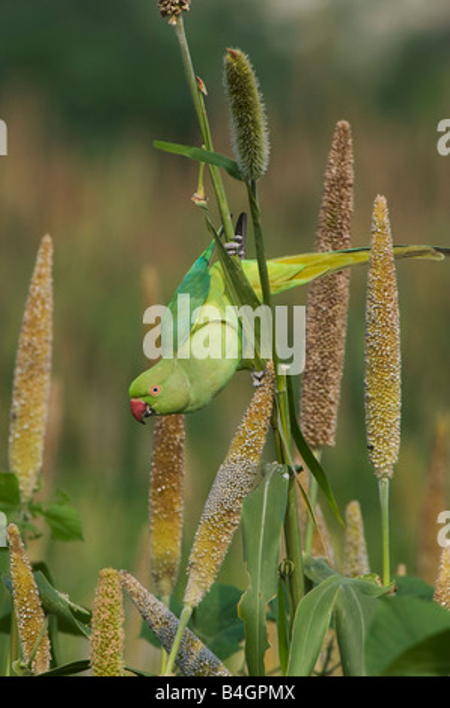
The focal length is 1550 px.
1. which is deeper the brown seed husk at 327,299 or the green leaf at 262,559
The brown seed husk
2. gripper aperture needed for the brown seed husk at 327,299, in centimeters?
3.1 centimeters
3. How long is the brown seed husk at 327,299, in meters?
0.261 meters
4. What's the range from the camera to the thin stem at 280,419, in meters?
1.088 meters
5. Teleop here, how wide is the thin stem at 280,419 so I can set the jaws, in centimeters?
0.8 centimeters
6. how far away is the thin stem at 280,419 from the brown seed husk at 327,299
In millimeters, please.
186 millimeters
